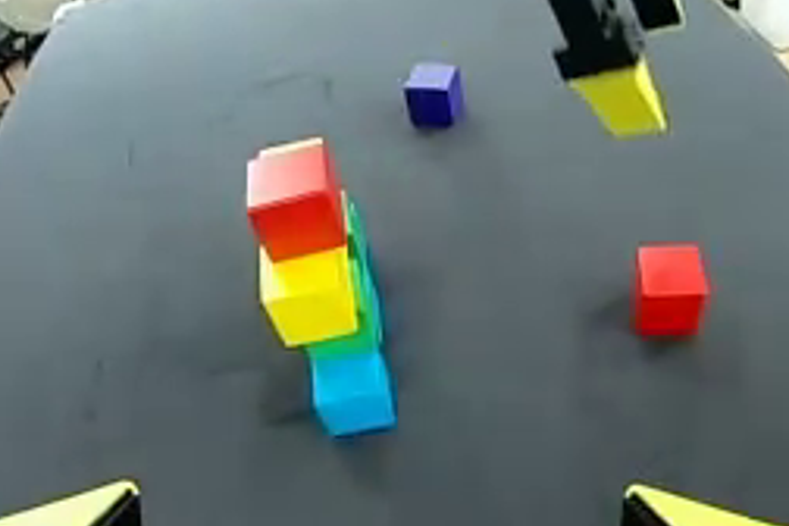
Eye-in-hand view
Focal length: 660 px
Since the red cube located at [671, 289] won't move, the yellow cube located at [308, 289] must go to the right in the image to meet it.
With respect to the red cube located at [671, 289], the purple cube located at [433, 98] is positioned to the left in the frame.
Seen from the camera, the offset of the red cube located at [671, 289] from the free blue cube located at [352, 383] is 144 mm to the right, 39 mm up and 1 mm back.
